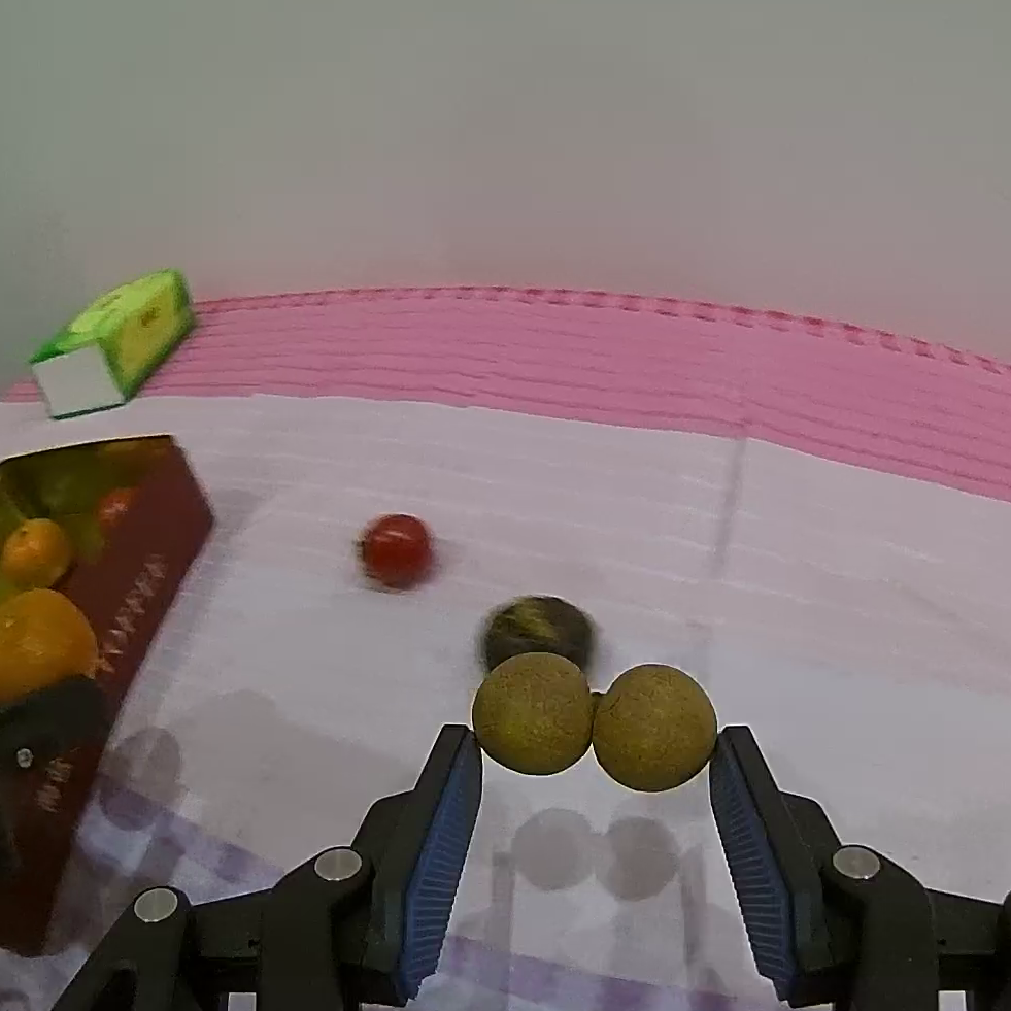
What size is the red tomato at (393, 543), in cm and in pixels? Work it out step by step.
Real span ≈ 2.9 cm
Endpoints: (389, 516), (401, 588)
Span in pixels = √((401 − 389)² + (588 − 516)²) = 73 px
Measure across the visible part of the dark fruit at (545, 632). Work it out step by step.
Real span ≈ 3.6 cm
Endpoints: (483, 632), (593, 632)
Span in pixels = 593 − 483 = 110 px
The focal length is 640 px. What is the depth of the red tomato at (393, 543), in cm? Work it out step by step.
Distance from the camera = focal length × real span / span in pixels = 640 × 2.9 / 73 = 25.4 cm
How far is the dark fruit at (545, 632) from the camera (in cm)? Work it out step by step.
Distance from the camera = focal length × real span / span in pixels = 640 × 3.6 / 110 = 20.9 cm
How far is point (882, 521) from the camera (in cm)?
27.0
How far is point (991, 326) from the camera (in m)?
0.360
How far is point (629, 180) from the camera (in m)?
0.360
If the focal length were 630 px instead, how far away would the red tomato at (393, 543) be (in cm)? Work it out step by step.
Distance from the camera = focal length × real span / span in pixels = 630 × 2.9 / 73 = 25.0 cm
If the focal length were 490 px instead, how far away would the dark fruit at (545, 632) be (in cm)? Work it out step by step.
Distance from the camera = focal length × real span / span in pixels = 490 × 3.6 / 110 = 16.0 cm
